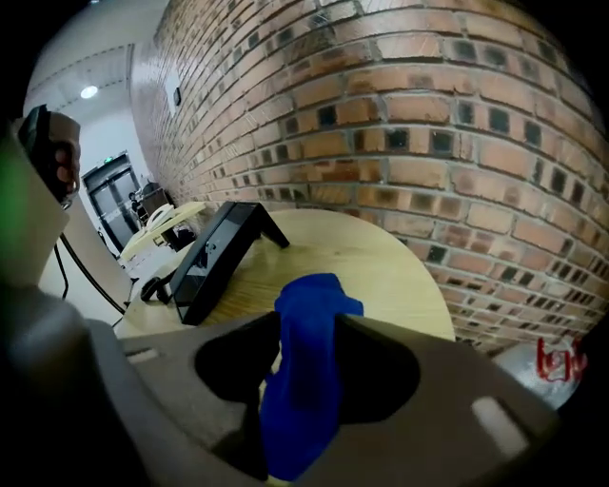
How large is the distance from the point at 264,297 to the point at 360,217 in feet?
0.952

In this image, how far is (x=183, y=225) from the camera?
5.756 ft

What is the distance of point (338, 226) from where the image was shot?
0.303 metres

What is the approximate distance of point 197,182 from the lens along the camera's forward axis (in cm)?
81.5

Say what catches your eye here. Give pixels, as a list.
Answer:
- blue cloth [303, 372]

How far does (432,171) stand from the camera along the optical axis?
200 mm

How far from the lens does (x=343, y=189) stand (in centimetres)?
33.1

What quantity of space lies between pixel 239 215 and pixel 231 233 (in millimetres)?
32

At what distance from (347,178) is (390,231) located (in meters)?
0.164

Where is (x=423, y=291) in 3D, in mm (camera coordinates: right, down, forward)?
(145, 59, 145)

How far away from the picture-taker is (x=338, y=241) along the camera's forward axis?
261 millimetres

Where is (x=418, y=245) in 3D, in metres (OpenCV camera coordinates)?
(0.269, 0.005, 0.297)

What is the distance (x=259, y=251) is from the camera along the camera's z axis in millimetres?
280

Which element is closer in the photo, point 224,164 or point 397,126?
point 397,126

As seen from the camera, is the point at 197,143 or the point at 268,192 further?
the point at 197,143

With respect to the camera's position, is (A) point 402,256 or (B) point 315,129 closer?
(A) point 402,256

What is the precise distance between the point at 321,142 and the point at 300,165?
0.087 m

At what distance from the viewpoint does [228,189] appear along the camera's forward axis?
629 millimetres
